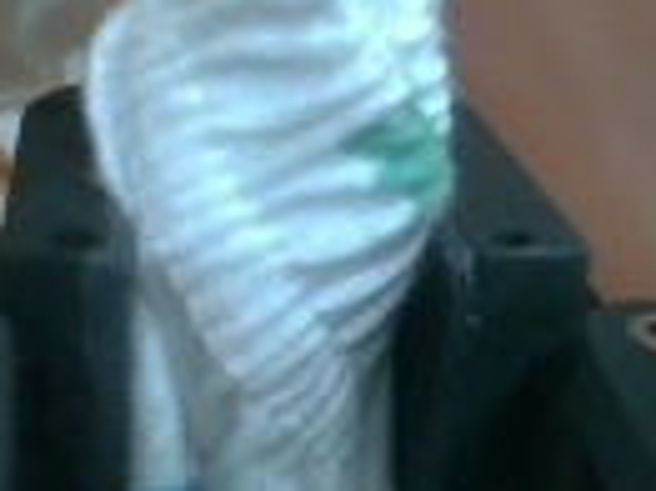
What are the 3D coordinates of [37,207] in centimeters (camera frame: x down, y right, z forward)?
(-0.3, -2.4, 8.9)

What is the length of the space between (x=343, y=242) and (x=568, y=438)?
0.076 ft

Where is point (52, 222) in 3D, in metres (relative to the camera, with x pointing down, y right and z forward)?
(-0.002, -0.023, 0.088)

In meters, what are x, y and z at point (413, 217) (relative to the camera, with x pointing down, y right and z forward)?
(-0.002, 0.006, 0.090)

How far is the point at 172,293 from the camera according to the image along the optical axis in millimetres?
90

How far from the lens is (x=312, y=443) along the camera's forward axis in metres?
0.09

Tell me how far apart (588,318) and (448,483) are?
1.8 cm

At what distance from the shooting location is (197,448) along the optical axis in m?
0.09

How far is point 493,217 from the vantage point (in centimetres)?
9.1

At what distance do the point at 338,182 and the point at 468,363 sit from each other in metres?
0.02

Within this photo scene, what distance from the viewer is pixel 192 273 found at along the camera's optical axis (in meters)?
0.09

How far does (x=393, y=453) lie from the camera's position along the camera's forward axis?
0.320 feet

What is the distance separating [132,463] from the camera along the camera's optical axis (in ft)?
0.30

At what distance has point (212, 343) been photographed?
9.0cm

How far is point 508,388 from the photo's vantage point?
0.09m
